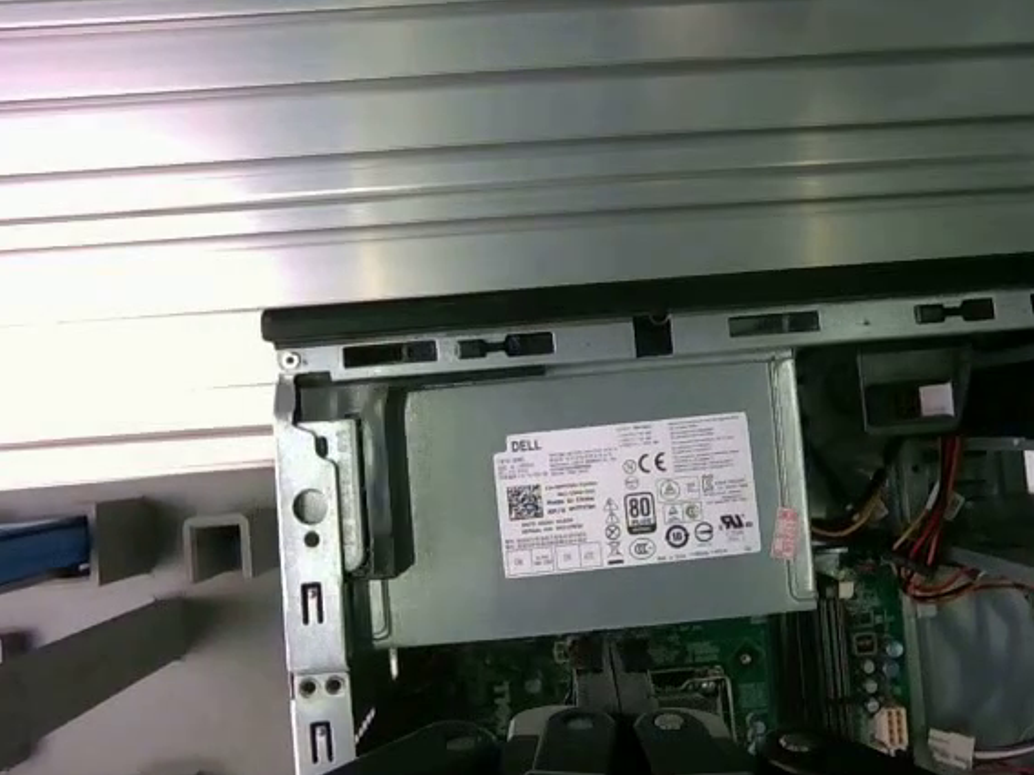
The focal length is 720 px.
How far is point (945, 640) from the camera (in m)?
0.37
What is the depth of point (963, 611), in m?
0.37
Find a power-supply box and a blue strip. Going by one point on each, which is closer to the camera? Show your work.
Power-supply box: at (600, 504), depth ~ 21.6 cm
Blue strip: at (33, 553), depth ~ 29.2 cm
Comparison: 21.6 < 29.2
Closer: power-supply box
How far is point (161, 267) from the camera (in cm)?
37.5
